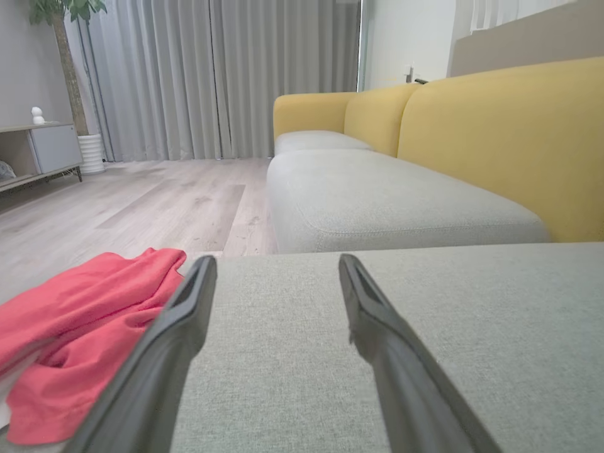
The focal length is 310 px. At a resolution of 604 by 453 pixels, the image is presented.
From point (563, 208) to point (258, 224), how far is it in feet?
3.913

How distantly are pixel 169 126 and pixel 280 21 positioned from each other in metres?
1.616

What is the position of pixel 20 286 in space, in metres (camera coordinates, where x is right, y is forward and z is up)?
(-1.012, 0.992, -0.215)

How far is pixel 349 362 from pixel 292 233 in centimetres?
51.5

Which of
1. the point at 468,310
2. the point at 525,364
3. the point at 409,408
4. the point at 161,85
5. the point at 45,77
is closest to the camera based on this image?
the point at 409,408

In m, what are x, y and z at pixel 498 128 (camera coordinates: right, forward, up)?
(0.561, 0.928, 0.280)

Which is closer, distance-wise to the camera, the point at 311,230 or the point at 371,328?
the point at 371,328

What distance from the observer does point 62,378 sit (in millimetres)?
183

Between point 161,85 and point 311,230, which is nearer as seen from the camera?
point 311,230

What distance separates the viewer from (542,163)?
77.9 centimetres

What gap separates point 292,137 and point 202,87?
5.447 feet

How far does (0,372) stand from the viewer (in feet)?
0.601

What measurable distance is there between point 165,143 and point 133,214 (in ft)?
6.746

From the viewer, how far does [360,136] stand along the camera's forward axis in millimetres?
2263

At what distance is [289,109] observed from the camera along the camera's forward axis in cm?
277.9

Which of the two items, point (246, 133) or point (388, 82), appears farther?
point (246, 133)

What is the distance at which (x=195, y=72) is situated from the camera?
327.5cm

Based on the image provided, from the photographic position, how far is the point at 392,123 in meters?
1.690

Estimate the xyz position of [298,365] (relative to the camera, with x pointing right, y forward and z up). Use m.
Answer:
(-0.003, 0.234, -0.107)

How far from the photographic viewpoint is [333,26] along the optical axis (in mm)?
3295

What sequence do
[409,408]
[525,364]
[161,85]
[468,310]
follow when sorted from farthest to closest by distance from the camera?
[161,85] → [468,310] → [525,364] → [409,408]

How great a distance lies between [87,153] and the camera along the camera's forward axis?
270.3cm

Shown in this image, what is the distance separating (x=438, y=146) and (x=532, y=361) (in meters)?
1.157
